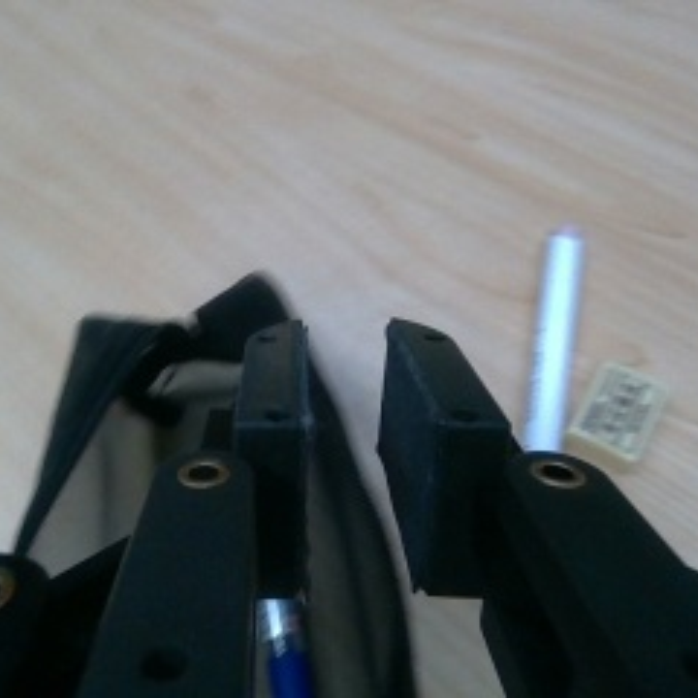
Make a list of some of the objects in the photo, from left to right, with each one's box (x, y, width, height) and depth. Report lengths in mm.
- white marker: [524, 227, 61, 224], 232 mm
- beige plastic block: [564, 364, 105, 104], 207 mm

